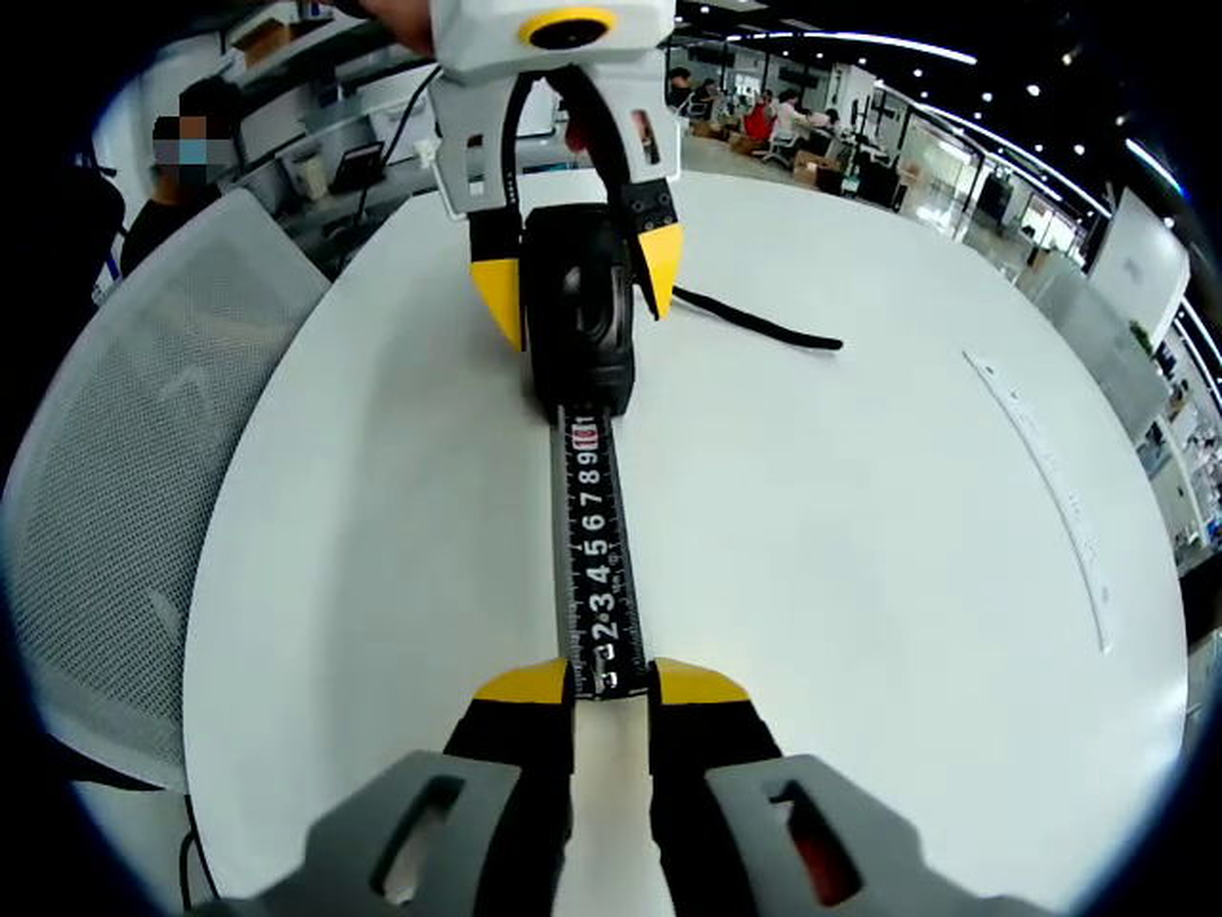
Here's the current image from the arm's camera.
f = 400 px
<question>What does the numbered blade at (596, 568) measure across, in inches?</question>
<answer>0.9 inches.</answer>
<question>Quick one: depth of the numbered blade at (596, 568), in inches?</question>
<answer>5.1 inches.</answer>
